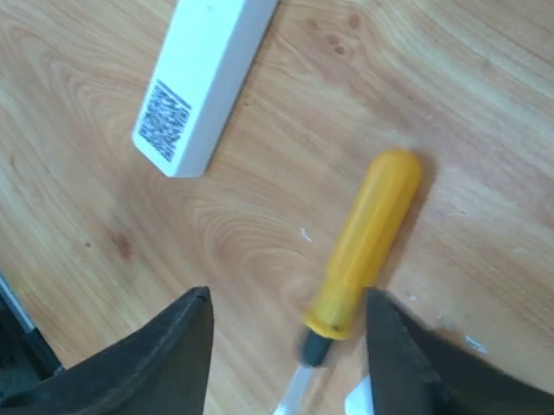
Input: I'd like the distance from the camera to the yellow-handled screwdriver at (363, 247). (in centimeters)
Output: Roughly 18.7 centimeters from the viewpoint.
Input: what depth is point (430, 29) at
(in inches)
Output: Looks like 7.1 inches.
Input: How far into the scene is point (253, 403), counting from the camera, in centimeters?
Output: Somewhere near 24.5 centimeters.
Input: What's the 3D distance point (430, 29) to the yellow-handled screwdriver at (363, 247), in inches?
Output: Looks like 3.1 inches.
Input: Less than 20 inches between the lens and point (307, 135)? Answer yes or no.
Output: yes
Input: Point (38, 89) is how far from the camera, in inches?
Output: It's 13.3 inches away.
